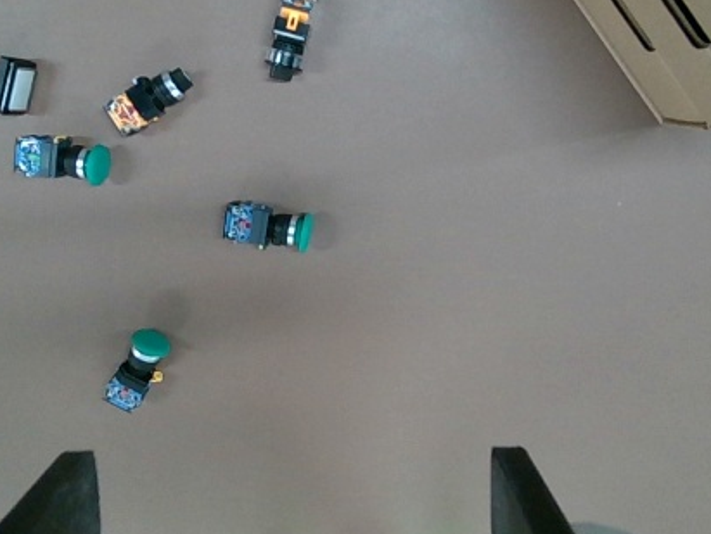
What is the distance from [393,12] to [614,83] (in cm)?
21.0

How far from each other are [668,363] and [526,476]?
1.981 ft

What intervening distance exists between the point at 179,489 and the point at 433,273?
0.351 metres

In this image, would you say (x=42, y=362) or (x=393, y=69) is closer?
(x=393, y=69)

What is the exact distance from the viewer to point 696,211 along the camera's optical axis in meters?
0.629

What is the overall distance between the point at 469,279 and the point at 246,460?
29.6 centimetres

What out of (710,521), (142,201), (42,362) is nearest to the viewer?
(142,201)

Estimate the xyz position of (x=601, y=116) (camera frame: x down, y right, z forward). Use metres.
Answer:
(-0.138, 0.224, 0.605)

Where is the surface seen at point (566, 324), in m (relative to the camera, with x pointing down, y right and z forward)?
(0.055, 0.205, 0.661)

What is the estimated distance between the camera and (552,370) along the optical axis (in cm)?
67.4

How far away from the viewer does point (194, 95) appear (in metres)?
0.602

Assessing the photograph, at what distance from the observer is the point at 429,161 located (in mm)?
618

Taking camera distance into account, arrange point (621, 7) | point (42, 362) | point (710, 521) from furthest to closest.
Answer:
point (710, 521) > point (42, 362) > point (621, 7)

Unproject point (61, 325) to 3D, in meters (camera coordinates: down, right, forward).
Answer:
(0.058, -0.293, 0.665)

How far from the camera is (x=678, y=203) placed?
627 millimetres

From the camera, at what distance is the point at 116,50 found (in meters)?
0.591

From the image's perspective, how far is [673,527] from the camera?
72.1 centimetres

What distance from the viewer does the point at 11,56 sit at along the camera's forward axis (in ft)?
1.944

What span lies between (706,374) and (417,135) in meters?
0.372

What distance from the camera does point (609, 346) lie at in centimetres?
66.7

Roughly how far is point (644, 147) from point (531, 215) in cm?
11.8

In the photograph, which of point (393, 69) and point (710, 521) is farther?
point (710, 521)

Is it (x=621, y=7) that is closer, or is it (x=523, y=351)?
(x=621, y=7)
